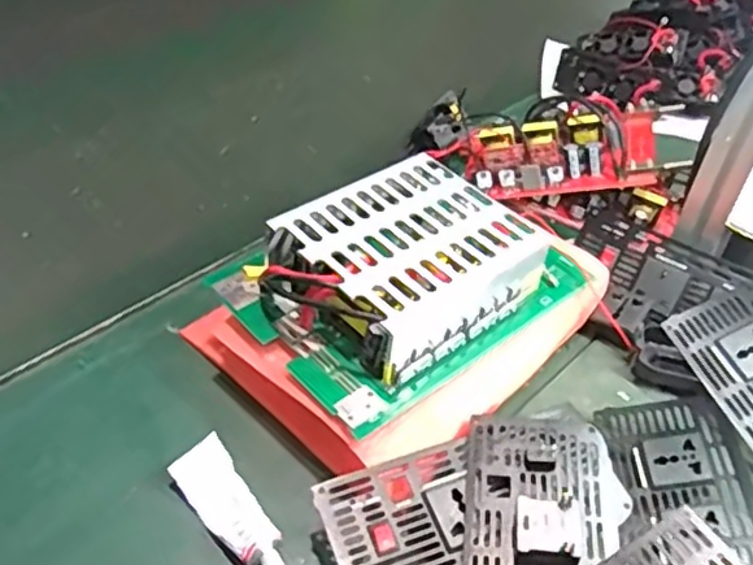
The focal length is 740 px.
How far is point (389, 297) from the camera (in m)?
0.53
